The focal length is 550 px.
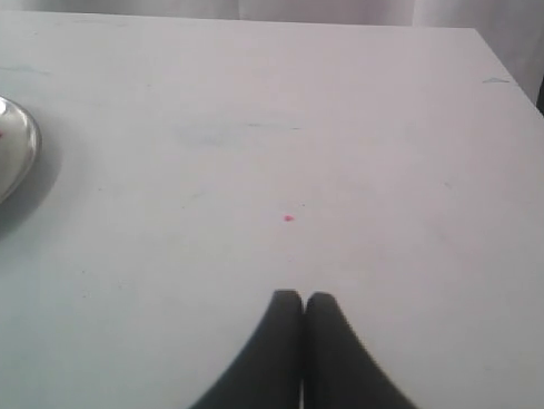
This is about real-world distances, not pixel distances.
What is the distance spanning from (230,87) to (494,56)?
1.021ft

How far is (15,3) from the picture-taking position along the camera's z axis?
2.414 feet

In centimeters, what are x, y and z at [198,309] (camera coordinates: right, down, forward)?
(-4.4, 6.3, 33.8)

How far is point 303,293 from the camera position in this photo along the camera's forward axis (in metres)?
0.104

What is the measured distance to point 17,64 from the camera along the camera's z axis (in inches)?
23.73

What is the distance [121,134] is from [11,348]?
22.4 centimetres

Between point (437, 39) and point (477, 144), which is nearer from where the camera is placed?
point (477, 144)

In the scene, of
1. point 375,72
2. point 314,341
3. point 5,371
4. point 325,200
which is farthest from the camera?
point 375,72

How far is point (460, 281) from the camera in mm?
351

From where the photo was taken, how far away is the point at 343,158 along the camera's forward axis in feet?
1.509

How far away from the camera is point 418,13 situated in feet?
2.269

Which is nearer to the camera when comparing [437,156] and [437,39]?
[437,156]

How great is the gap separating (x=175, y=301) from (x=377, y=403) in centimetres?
28.4

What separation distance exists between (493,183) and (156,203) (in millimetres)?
265

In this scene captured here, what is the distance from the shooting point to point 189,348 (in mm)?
316

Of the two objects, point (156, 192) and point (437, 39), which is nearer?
point (156, 192)

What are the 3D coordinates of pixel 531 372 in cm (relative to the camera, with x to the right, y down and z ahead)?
(14.1, 9.1, 29.8)

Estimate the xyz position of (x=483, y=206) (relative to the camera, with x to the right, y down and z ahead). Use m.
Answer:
(0.160, 0.002, 0.409)

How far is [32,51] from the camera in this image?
629 millimetres

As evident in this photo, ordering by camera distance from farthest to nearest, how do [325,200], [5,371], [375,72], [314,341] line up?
[375,72] > [325,200] > [5,371] > [314,341]

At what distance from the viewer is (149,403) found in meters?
0.290

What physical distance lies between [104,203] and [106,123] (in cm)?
11.8

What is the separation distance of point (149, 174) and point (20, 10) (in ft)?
1.457
